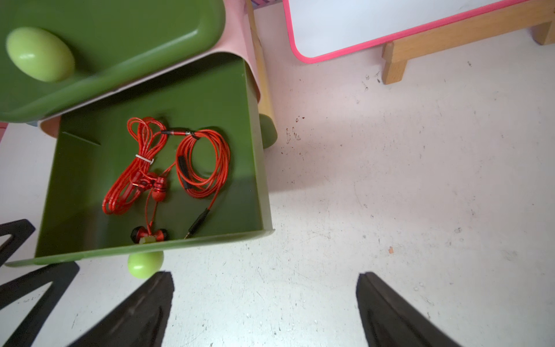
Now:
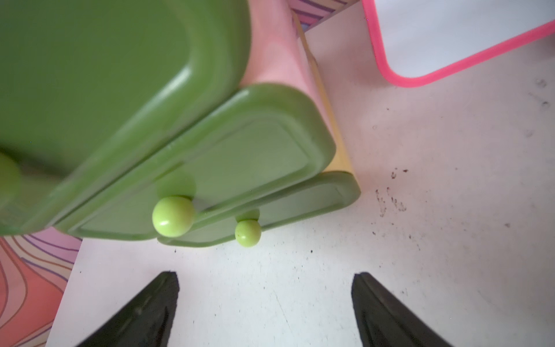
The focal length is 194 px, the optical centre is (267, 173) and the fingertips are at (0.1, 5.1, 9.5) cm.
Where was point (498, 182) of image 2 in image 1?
[342, 125]
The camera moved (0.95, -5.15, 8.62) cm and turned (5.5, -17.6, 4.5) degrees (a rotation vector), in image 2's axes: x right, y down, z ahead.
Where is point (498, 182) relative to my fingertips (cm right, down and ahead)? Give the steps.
Same point in image 1: (342, 125)
Lens distortion: small
Corrected for the turn = (342, 125) rotated by (-5.5, 17.6, -4.5) degrees = (415, 128)
Disparity in x = 415 - 498 = -83 px
Pixels from centre = 415 - 267 = 148 px
Depth = (focal length * move right - pixels from centre * move ahead) / disparity = (194 * 0.95 - 148 * 8.62) / (-83) = (184.3 - 1275.76) / (-83) = -1091.46 / (-83) = 13.2 cm
Right of the camera = (x - centre x) * depth / focal length = (498 - 267) * 13.2 / 194 = 15.7 cm
Down from the camera = (y - centre y) * depth / focal length = (182 - 173) * 13.2 / 194 = 0.6 cm
From the fingertips = (right, down, depth) - fingertips = (15.7, 0.6, 13.2) - (0.1, 5.1, 9.5) = (15.6, -4.5, 3.7) cm
Between the fingers? no
